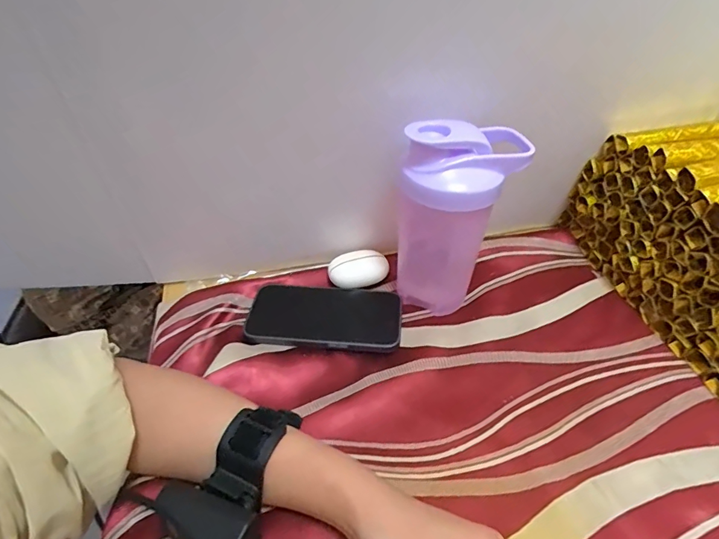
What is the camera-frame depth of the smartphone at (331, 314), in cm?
42.5
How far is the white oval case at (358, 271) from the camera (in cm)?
46.1
